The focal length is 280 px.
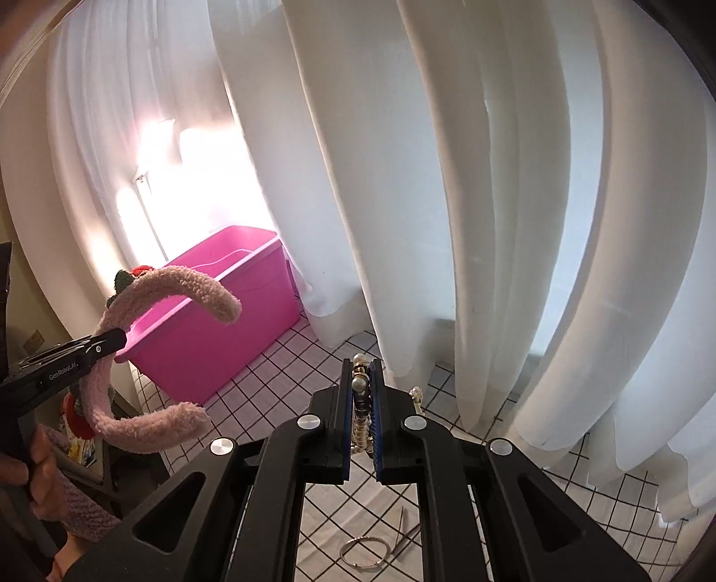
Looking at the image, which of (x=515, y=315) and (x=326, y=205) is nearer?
(x=515, y=315)

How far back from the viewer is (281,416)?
37.2 cm

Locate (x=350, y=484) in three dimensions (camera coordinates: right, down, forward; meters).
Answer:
(-0.012, 0.218, 0.281)

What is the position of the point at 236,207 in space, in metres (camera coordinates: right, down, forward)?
(-0.272, -0.212, 0.533)

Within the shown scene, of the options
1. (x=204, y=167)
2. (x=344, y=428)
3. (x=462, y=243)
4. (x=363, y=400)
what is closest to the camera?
(x=344, y=428)

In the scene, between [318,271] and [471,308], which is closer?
[471,308]

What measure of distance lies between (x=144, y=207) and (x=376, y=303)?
0.72 meters

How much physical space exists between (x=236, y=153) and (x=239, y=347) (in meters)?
0.38

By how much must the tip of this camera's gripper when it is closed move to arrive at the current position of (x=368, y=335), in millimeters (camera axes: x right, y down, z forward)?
(13, 19, 346)

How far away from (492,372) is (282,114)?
1.263 ft

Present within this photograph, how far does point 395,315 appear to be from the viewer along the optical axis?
27.9 centimetres

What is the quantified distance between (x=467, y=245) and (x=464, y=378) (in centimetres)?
15.2

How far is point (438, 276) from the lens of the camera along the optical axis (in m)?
0.32

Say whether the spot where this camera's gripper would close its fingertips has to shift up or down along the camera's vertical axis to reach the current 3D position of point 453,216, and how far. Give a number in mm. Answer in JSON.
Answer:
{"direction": "up", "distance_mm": 93}

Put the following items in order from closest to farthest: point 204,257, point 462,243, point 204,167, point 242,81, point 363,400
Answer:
point 363,400
point 462,243
point 242,81
point 204,167
point 204,257

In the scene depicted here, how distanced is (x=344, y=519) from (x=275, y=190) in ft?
1.37

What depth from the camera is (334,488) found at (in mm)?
279

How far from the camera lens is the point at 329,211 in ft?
1.21

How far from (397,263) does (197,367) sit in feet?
1.12

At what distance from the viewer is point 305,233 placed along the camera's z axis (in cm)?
36.8

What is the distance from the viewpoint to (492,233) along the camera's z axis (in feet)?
0.54

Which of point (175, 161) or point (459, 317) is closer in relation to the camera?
point (459, 317)

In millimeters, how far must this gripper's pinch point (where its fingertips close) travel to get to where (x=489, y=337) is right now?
135

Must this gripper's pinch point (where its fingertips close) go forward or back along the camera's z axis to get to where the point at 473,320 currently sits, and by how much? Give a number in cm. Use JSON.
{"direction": "forward", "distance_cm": 7.6}

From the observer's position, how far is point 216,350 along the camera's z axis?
1.286 feet

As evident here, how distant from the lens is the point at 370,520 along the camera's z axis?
0.789 ft

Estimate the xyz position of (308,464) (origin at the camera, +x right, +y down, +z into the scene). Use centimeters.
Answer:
(-1.4, 4.4, 6.5)
